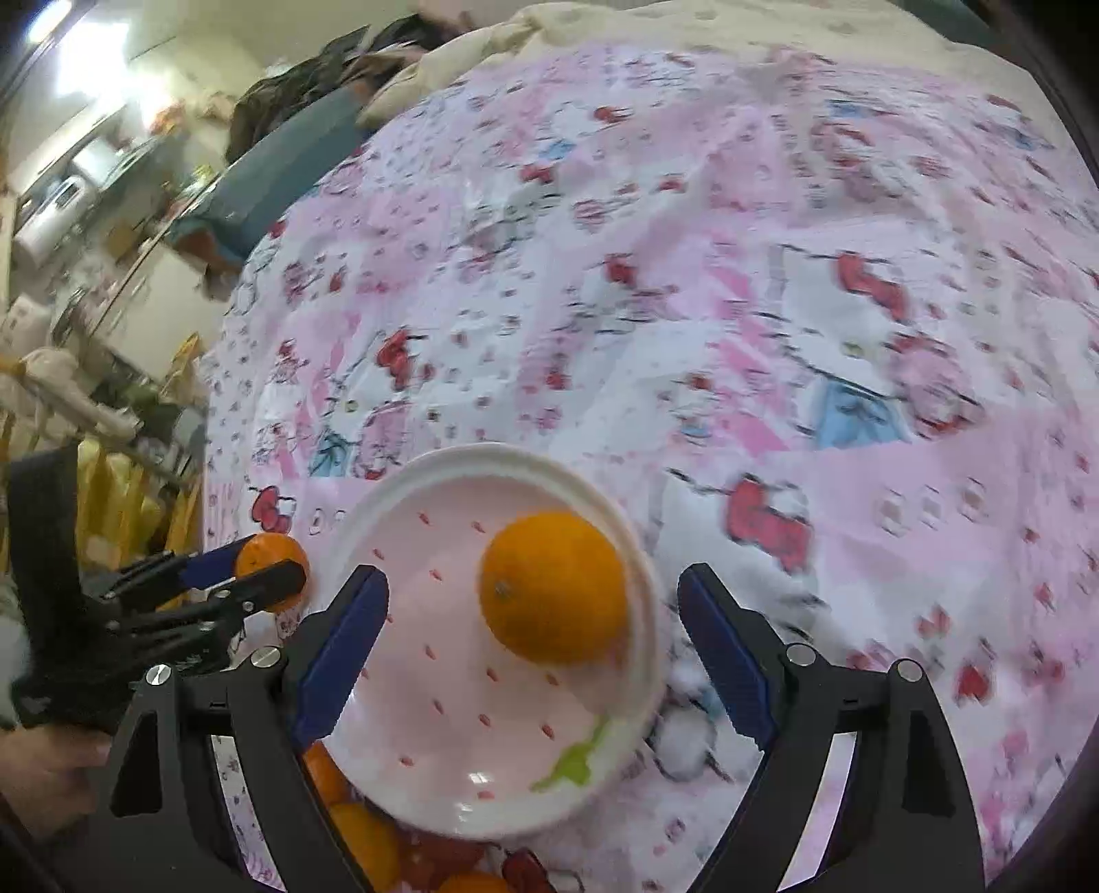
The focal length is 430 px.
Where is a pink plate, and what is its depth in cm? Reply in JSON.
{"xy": [467, 739], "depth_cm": 17.8}
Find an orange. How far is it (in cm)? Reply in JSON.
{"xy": [551, 587], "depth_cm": 14.6}
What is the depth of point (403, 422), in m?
0.267
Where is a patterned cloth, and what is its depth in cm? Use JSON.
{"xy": [784, 302], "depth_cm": 19.7}
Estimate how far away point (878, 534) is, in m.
0.130
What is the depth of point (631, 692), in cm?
14.9
